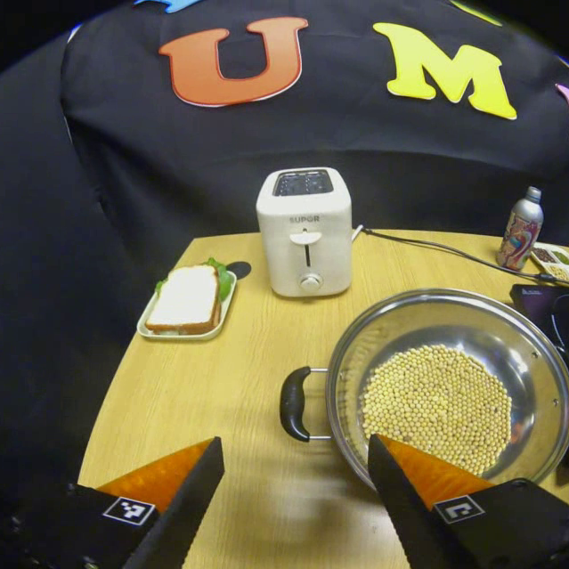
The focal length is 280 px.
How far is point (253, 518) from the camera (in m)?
0.205
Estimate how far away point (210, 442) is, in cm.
13.4
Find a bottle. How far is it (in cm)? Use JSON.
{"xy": [526, 218], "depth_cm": 34.5}
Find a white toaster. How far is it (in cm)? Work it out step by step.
Pixel: (304, 196)
Opposite edges: (261, 233), (351, 230)
Size in the image = sqrt((351 - 261)^2 + (233 - 230)^2) = 90 px
Real size ≈ 11.2 cm
Distance from the camera = focal length * real size / size in the image = 280 * 11.2 / 90 = 34.8 cm
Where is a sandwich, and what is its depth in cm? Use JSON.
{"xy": [193, 289], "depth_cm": 39.4}
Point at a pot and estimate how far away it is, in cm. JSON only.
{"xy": [451, 318], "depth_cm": 31.1}
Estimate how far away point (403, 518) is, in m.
0.080
